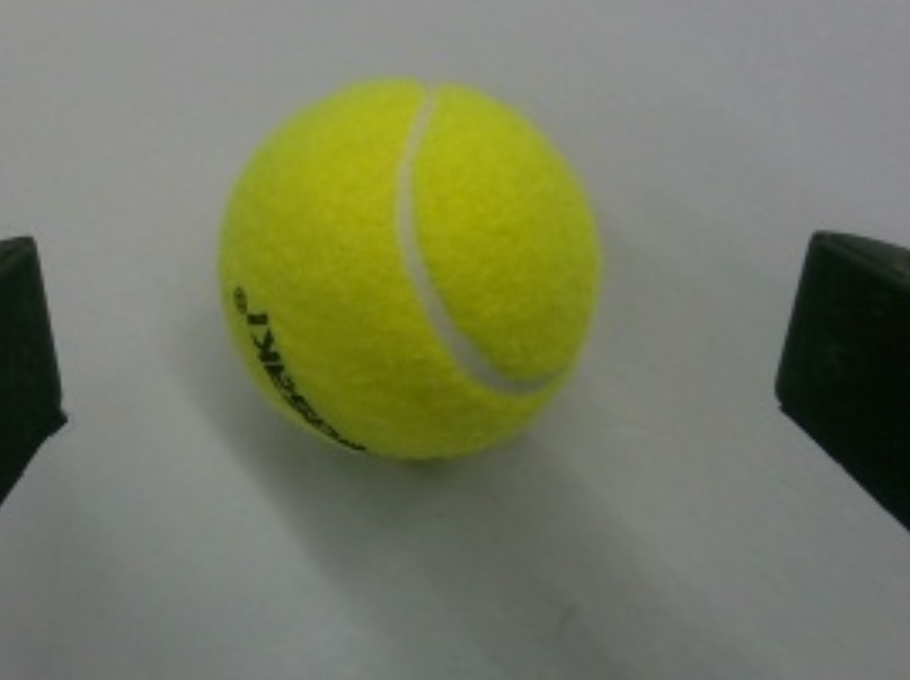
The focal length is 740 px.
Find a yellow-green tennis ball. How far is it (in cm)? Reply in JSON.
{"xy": [411, 265], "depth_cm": 10.3}
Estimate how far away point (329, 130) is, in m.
0.113
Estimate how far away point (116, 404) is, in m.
0.160
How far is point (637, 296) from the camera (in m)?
0.165
